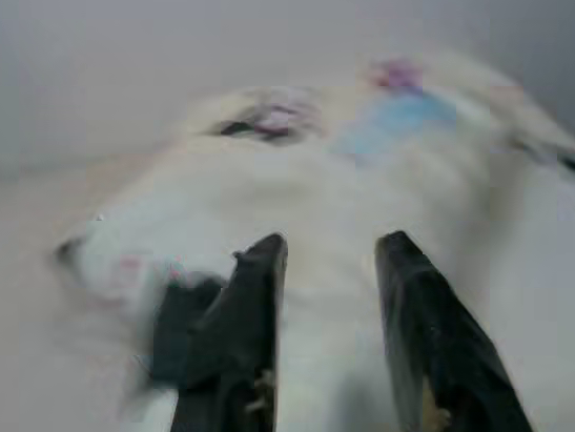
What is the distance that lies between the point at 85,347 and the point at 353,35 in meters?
0.71

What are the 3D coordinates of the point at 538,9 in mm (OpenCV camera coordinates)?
(467, -384, 780)

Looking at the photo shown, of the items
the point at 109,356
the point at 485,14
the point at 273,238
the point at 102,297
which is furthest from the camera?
the point at 485,14

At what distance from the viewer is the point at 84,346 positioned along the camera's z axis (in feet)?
1.32

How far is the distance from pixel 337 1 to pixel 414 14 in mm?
149

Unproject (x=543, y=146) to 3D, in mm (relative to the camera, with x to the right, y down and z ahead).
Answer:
(301, -82, 499)

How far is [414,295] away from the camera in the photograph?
77 millimetres

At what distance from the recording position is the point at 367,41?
0.83 meters

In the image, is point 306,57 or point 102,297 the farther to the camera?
point 306,57

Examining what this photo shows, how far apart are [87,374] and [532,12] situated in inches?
35.86

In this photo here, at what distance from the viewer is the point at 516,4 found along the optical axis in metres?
0.78

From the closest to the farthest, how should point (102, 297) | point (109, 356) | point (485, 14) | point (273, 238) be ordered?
point (273, 238)
point (109, 356)
point (102, 297)
point (485, 14)

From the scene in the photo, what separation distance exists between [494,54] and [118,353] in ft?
2.69

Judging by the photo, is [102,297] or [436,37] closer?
[102,297]

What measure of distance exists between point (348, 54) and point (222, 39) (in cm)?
26.1

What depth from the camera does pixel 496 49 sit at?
0.81 metres

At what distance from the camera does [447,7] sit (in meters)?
0.80

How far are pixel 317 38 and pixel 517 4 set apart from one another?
1.235ft

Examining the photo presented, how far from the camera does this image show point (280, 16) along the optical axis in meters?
0.83

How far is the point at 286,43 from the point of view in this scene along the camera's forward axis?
850mm

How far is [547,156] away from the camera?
0.48m

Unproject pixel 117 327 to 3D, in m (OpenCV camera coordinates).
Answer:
(-0.163, 0.106, 0.412)
